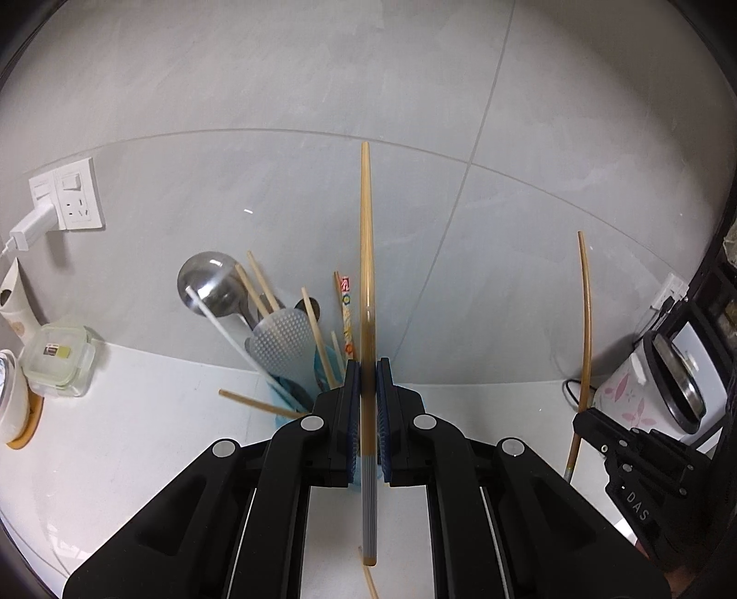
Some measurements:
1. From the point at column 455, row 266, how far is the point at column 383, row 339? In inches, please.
approx. 5.3 inches
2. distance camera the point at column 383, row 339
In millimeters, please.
approx. 363 millimeters
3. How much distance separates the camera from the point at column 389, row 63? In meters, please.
approx. 0.156 meters
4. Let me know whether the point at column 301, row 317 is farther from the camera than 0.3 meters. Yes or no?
no
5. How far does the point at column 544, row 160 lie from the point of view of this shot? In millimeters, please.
approx. 205 millimeters
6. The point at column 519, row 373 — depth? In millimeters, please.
approx. 452 millimeters
